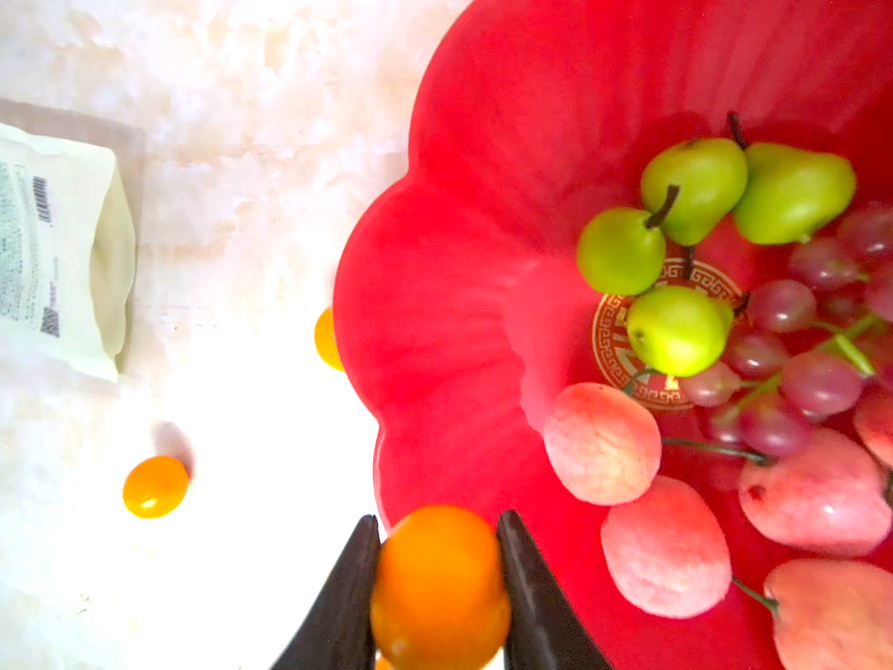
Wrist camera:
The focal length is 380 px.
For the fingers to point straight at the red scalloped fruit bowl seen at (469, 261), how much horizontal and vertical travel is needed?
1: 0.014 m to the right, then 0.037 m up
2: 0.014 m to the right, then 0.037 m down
1: 0.014 m to the right, then 0.037 m up
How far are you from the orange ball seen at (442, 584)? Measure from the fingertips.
0.018 m
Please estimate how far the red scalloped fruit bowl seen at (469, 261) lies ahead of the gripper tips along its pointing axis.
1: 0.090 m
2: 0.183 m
1: 0.090 m
